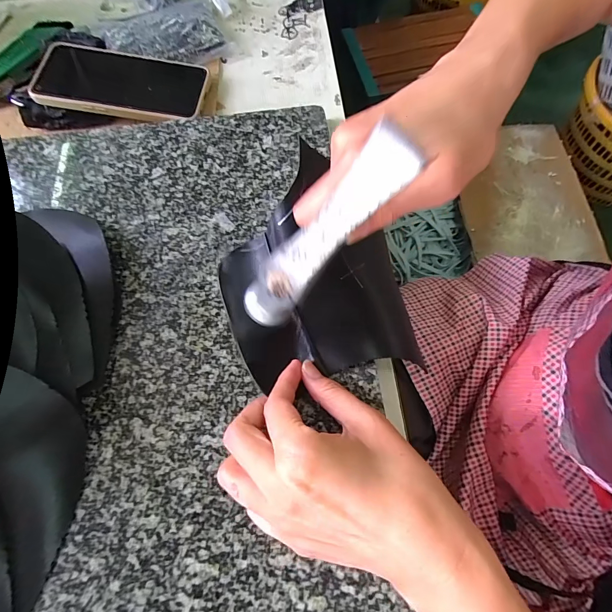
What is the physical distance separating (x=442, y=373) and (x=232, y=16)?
0.48 m

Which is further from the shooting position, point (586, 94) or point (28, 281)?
point (586, 94)

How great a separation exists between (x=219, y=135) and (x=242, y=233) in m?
0.11

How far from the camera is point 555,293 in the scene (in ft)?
1.30

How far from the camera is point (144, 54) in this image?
0.38 m

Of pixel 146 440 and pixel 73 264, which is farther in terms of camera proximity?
pixel 73 264

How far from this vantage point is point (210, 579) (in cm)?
21.0

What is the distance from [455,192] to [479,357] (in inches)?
9.24

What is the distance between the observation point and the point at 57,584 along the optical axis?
0.692ft

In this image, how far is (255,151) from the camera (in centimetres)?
32.5

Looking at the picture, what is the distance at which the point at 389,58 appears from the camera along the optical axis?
0.81 metres

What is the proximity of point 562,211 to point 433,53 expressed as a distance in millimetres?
496

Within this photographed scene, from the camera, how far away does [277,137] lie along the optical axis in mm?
330

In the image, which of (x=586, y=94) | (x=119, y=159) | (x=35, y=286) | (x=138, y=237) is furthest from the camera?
(x=586, y=94)

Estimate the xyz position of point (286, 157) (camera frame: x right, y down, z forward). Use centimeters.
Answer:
(-1.8, -13.6, 32.2)

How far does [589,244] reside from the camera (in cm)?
86.2

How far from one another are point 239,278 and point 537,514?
338 mm

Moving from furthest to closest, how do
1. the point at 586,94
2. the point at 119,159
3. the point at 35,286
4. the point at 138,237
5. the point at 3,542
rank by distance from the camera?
the point at 586,94, the point at 119,159, the point at 138,237, the point at 35,286, the point at 3,542

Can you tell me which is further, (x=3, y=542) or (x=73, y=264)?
(x=73, y=264)

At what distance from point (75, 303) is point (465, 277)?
16.97 inches

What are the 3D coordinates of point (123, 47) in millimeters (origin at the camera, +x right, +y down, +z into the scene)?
(-195, -276, 378)

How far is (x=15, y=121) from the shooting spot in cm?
36.7

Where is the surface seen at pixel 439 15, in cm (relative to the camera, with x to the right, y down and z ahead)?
(32.0, -69.8, 84.8)
